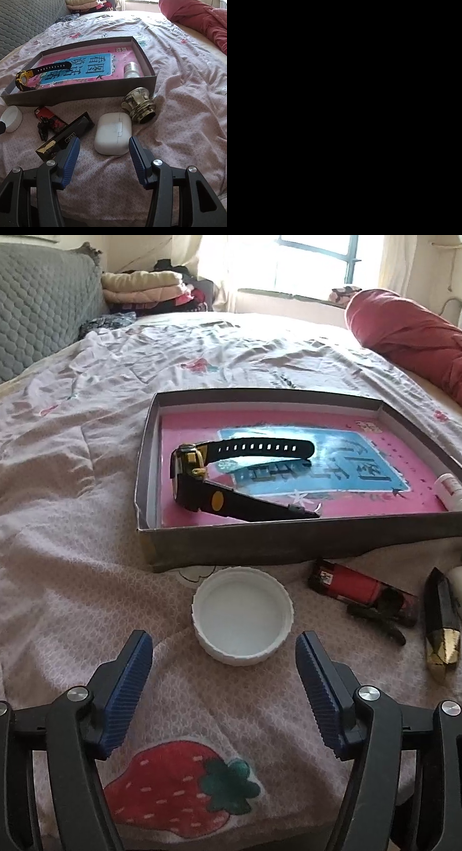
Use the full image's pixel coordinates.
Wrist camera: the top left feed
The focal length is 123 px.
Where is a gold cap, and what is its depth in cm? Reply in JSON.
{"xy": [139, 105], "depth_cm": 14.1}
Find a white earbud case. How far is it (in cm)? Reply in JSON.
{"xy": [113, 135], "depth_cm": 13.3}
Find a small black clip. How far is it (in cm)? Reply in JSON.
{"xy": [44, 128], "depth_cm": 15.9}
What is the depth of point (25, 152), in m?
0.140
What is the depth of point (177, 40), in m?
0.370
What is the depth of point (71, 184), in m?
0.110
